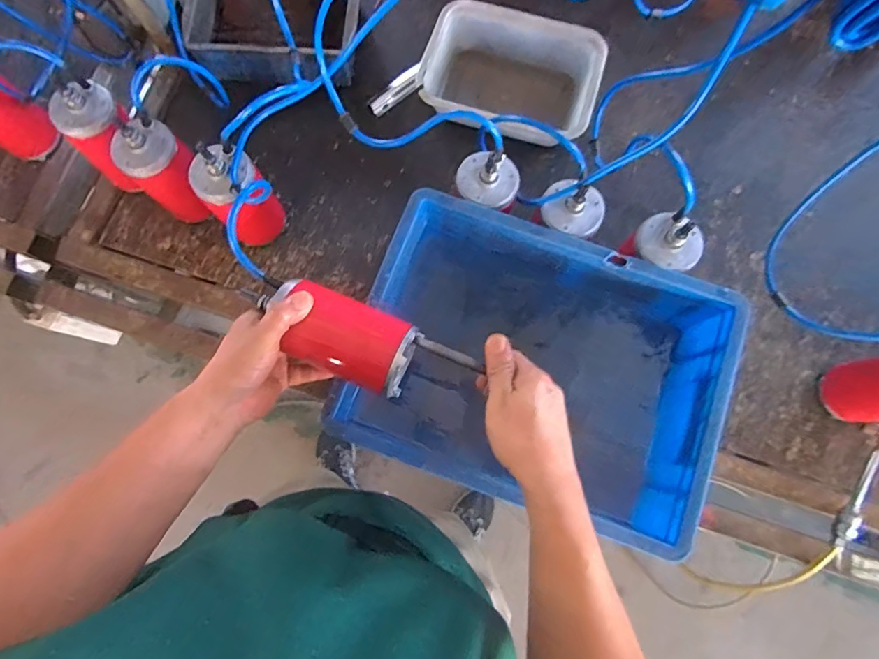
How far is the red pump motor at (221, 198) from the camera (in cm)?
63.8
